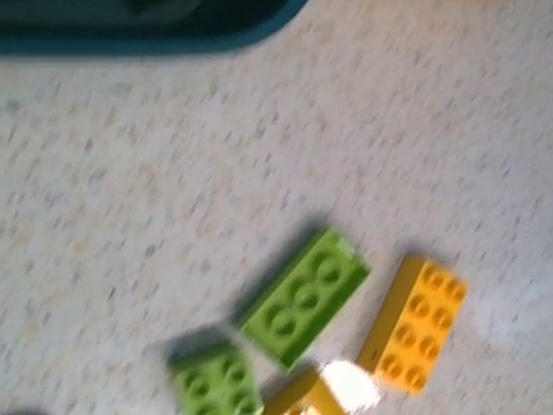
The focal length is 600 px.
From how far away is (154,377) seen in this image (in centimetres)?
25.9

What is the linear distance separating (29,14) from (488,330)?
10.48 inches

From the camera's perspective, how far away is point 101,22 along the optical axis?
24.6 cm

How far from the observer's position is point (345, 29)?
28.7cm

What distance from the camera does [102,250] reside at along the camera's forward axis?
0.826ft

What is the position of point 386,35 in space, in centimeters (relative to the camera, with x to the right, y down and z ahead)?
(5.5, -8.4, 29.5)

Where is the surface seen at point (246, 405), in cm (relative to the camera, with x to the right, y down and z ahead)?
(-1.3, 8.5, 25.2)

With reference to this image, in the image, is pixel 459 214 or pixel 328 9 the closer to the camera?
pixel 328 9

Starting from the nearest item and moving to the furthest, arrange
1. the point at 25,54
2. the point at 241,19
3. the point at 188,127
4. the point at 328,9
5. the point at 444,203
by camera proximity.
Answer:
the point at 25,54 → the point at 241,19 → the point at 188,127 → the point at 328,9 → the point at 444,203

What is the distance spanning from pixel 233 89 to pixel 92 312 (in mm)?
111

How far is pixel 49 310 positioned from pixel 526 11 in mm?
287

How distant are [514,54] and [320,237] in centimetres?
15.9

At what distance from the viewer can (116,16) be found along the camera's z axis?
0.248 metres

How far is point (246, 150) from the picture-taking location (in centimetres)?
27.2

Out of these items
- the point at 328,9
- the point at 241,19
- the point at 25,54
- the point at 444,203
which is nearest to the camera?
the point at 25,54

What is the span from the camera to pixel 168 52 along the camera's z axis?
0.638 feet

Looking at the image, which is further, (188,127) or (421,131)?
(421,131)

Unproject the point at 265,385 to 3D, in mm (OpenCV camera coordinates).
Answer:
(-5, 84, 276)

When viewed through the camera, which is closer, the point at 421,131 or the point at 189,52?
the point at 189,52

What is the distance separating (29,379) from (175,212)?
3.44 inches

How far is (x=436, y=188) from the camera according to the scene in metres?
0.308

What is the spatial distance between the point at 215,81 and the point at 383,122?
8.5 centimetres

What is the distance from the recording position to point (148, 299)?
25.8cm
